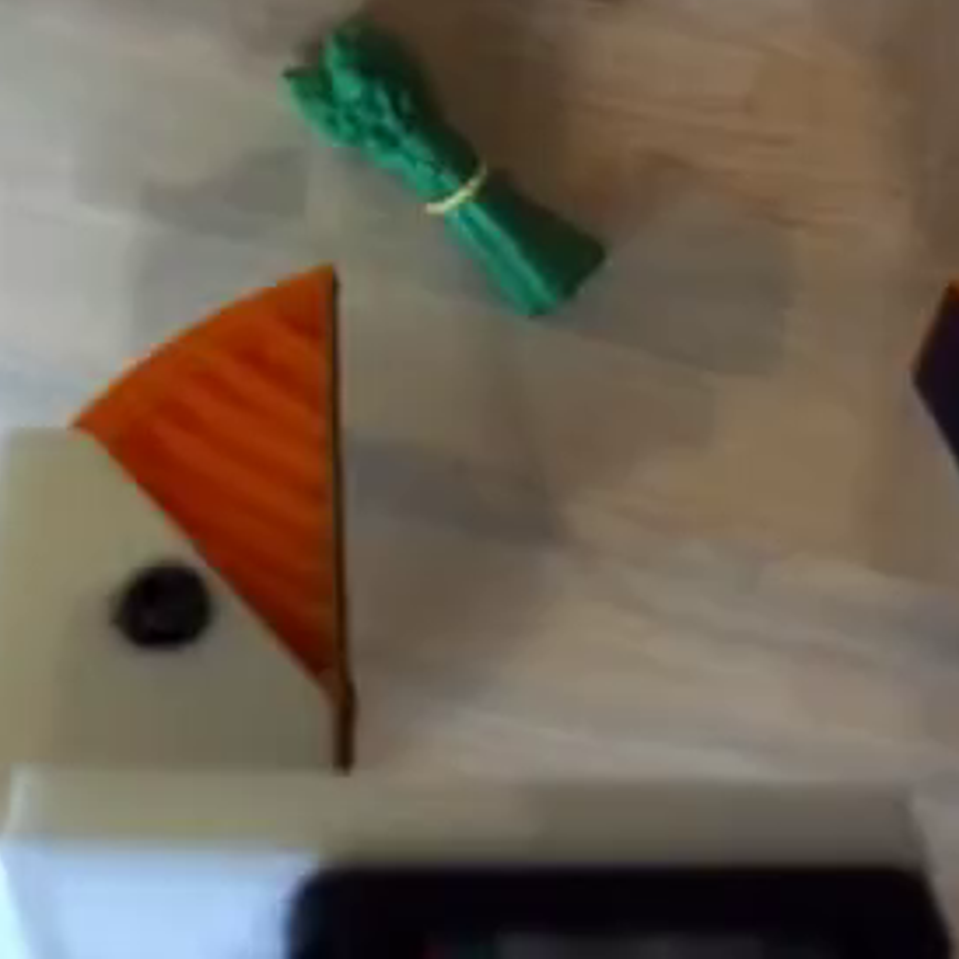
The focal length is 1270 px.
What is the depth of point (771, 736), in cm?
39.3
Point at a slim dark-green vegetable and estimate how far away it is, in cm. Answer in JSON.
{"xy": [358, 89], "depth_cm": 34.1}
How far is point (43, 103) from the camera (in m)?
0.356
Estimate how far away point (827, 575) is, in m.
0.388
